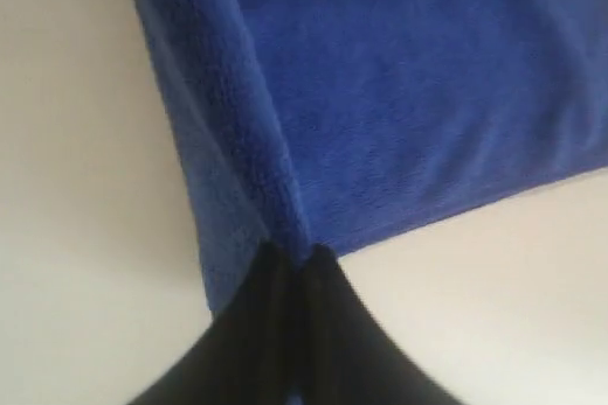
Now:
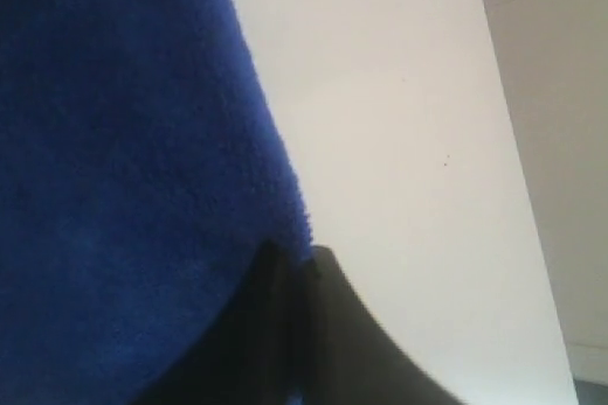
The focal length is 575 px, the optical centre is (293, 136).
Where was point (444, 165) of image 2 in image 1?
out of view
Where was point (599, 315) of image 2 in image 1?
out of view
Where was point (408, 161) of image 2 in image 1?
out of view
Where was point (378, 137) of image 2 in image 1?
out of view
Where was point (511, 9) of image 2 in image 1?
out of view
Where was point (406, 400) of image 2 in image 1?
on the gripper
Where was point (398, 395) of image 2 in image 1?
on the gripper
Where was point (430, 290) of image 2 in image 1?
out of view
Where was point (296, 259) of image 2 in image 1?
on the gripper
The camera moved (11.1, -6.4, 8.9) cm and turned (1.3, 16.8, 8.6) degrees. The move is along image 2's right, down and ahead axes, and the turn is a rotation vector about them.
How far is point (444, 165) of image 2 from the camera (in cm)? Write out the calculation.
In image 1: out of view, so can't triangulate
Depth by eye ≈ 38.0 cm
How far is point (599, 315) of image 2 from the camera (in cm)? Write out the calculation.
In image 1: out of view, so can't triangulate
Depth by eye ≈ 81.2 cm
